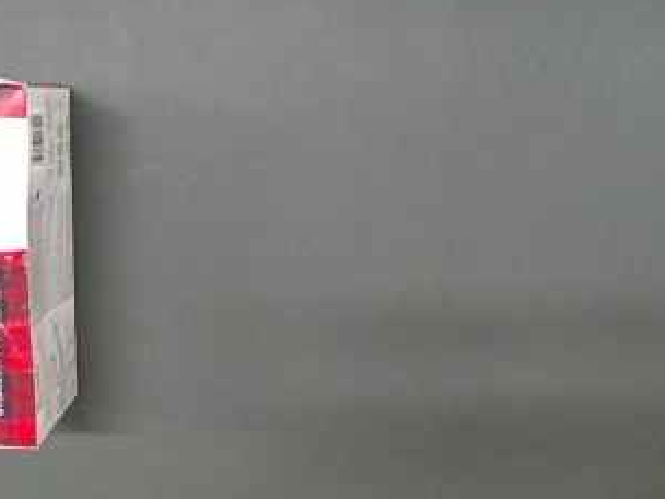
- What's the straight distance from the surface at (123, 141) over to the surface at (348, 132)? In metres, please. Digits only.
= 0.141
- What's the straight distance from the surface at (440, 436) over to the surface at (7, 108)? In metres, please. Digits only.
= 0.345
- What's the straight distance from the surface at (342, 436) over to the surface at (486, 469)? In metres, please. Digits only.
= 0.101
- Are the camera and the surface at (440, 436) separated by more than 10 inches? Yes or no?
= yes
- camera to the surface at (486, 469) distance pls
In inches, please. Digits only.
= 22.9
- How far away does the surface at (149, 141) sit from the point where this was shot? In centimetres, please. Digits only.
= 52.6
